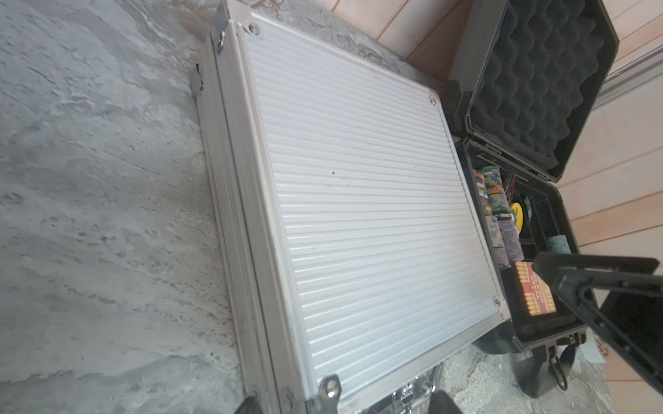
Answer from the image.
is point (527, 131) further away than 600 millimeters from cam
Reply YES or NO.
NO
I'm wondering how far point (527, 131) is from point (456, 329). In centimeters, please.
approx 35.4 centimeters
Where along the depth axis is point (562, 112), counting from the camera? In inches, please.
Roughly 18.6 inches from the viewpoint.
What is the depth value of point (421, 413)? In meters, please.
Depth: 0.230 meters.
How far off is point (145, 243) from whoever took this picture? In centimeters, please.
Roughly 16.4 centimeters from the viewpoint.
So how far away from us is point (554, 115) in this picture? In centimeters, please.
Point (554, 115) sits about 45.9 centimeters away.
